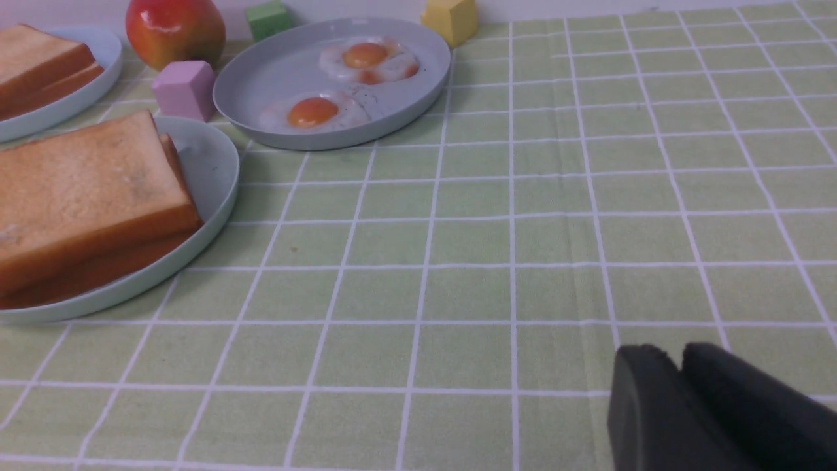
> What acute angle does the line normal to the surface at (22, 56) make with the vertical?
About 1°.
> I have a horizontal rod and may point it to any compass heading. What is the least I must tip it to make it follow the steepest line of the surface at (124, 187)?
About 5°.
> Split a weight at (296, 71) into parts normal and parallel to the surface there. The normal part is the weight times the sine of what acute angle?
About 88°.
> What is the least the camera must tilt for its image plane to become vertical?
About 42°.
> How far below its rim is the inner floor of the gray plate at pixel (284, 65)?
About 1.7 centimetres.
